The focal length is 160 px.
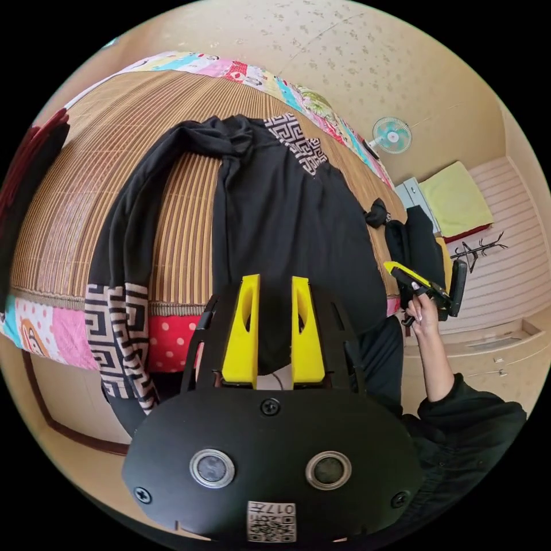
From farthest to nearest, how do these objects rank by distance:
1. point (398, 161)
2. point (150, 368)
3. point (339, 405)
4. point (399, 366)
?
1. point (398, 161)
2. point (399, 366)
3. point (150, 368)
4. point (339, 405)

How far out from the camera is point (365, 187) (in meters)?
0.58

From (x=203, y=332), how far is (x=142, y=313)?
88mm

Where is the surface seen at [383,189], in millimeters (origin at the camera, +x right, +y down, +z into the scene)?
(630, -555, 767)

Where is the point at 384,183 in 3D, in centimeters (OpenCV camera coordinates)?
(73.0, -67.9, 85.9)

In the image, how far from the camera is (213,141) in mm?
185

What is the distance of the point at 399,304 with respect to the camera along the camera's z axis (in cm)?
49.8

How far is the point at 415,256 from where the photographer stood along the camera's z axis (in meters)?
0.45

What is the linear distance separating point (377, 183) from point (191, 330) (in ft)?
3.56

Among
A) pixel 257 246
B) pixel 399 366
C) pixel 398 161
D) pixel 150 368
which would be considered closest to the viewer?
pixel 150 368

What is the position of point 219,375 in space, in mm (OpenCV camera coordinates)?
(-26, 41, 61)

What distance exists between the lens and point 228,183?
189 millimetres

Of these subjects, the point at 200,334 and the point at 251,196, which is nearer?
the point at 200,334

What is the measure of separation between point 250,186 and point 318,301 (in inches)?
8.05

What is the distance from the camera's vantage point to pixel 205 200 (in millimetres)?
183

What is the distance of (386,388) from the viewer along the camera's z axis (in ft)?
1.16

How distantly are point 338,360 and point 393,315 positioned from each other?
0.59 meters

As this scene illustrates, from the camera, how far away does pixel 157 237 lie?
0.471 feet

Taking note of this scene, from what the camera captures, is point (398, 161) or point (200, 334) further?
point (398, 161)

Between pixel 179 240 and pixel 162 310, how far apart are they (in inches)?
3.03

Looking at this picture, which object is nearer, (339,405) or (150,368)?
(339,405)

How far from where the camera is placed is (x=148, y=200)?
13.0cm

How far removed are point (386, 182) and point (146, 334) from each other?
56.95 inches
